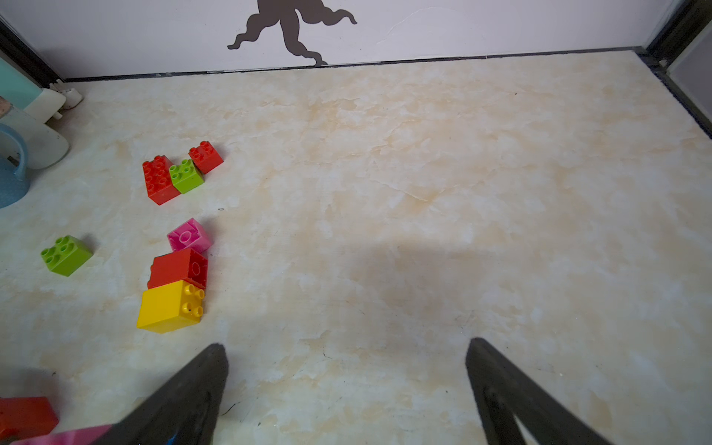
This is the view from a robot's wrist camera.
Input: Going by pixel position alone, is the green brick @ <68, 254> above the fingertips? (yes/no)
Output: Yes.
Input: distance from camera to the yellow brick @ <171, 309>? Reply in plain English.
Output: The yellow brick @ <171, 309> sits about 23 centimetres away.
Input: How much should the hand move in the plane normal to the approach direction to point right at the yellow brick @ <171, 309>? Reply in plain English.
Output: Aligning the claw with the yellow brick @ <171, 309> in the tool frame takes 16 centimetres left and 9 centimetres down.
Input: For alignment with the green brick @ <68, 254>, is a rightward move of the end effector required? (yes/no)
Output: No.
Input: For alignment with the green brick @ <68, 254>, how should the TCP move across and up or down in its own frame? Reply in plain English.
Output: Aligning the claw with the green brick @ <68, 254> in the gripper's frame takes 32 centimetres left and 8 centimetres down.
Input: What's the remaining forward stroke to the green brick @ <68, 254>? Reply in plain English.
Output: Roughly 17 centimetres.
